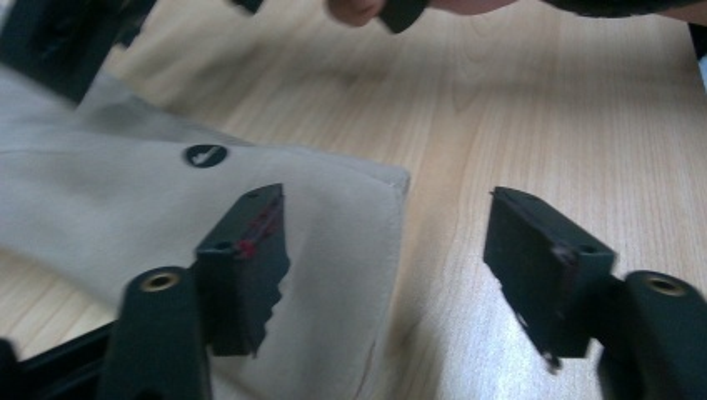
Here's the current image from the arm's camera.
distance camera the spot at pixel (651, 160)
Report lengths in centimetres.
17.1 cm

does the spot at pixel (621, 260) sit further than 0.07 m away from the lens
yes

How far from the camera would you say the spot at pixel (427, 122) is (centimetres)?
18.6 cm

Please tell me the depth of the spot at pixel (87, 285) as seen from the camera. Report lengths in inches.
5.3 in

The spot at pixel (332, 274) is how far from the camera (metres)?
0.121 m

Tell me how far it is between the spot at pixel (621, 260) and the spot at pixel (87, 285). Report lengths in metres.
0.205 m

